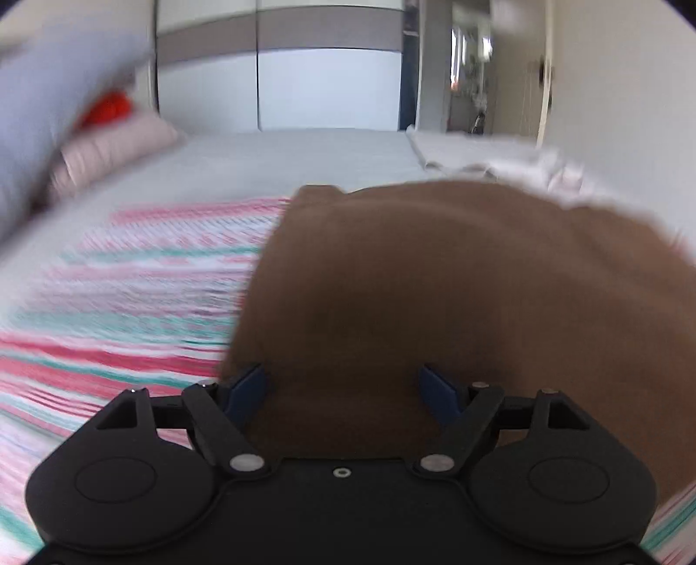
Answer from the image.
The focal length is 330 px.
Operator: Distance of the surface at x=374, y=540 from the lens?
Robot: 4.1 centimeters
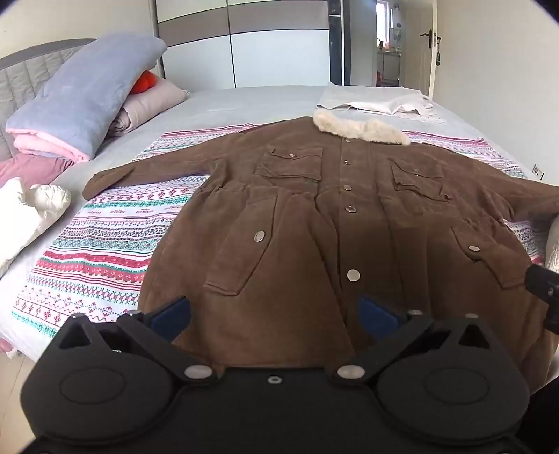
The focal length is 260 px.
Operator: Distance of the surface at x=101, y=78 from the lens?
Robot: 74.0 centimeters
